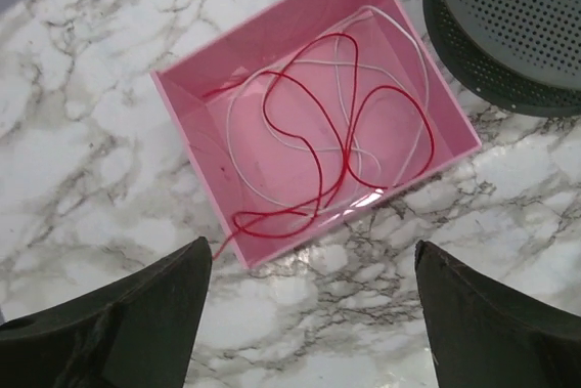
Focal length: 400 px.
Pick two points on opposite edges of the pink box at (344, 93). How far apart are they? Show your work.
Actual span ≈ 16.6 cm
Edge pixels: (201, 178), (424, 47)
Span in the image = sqrt((424 - 201)^2 + (178 - 47)^2) = 259 px
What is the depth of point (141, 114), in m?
0.35
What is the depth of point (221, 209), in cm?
25.9
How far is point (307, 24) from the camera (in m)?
0.30
